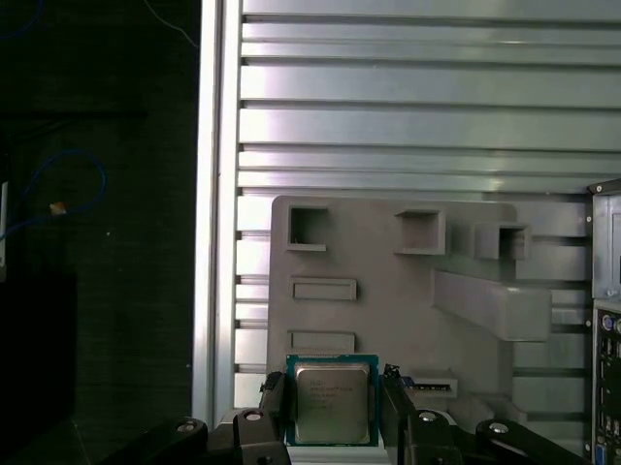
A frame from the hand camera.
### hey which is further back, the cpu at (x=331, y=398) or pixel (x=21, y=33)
Pixel (x=21, y=33) is further.

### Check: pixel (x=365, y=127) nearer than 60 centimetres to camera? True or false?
true

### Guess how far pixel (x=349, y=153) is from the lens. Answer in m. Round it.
That's 0.35 metres.

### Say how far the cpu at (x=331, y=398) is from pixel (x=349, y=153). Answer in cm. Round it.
Roughly 25 centimetres in a straight line.

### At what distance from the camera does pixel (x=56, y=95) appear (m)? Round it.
It's 1.21 metres away.

